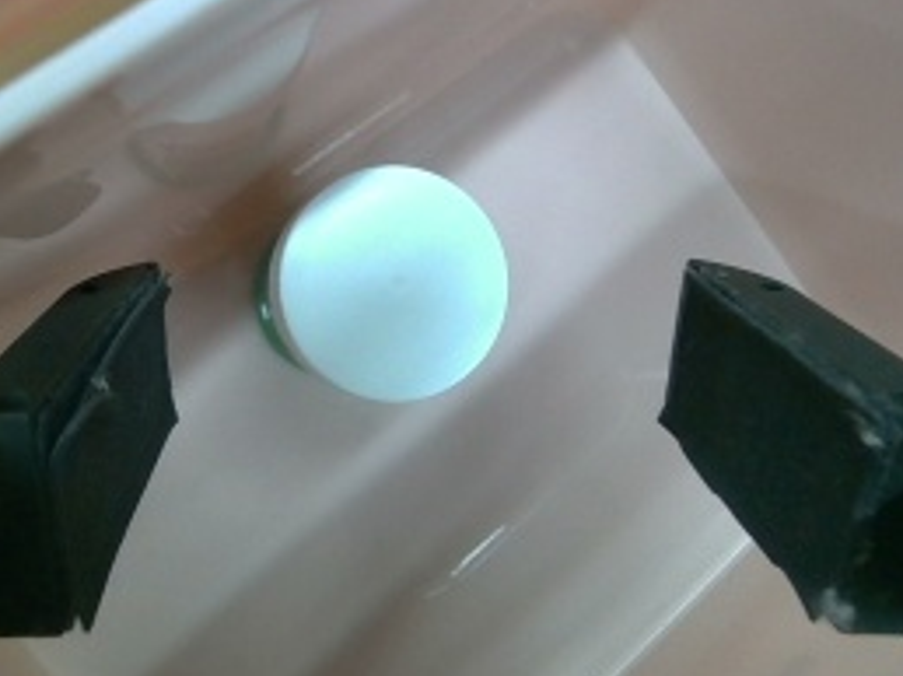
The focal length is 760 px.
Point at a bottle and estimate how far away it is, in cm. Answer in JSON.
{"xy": [393, 278], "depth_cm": 12.6}
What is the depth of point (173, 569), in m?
0.167
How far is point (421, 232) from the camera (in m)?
0.128
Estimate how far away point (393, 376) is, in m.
0.125
